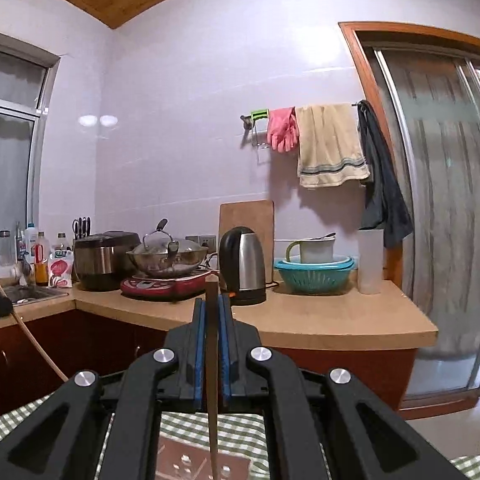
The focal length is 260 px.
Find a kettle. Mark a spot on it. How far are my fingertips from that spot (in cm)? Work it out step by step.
Where the fingertips would meet: at (212, 312), depth ~ 12.9 cm
Kettle: at (240, 252), depth ~ 74.1 cm
Ahead = object depth - fingertip depth = 74.1 - 12.9 = 61.2 cm
Right of the fingertips ~ 8.4 cm
Down from the fingertips ~ -0.4 cm
Total distance = sqrt(ahead**2 + right**2 + down**2) = sqrt(61.2**2 + 8.4**2 + (-0.4)**2) = 61.8 cm
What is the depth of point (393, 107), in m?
0.88
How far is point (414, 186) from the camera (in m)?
0.86
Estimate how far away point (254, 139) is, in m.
1.11
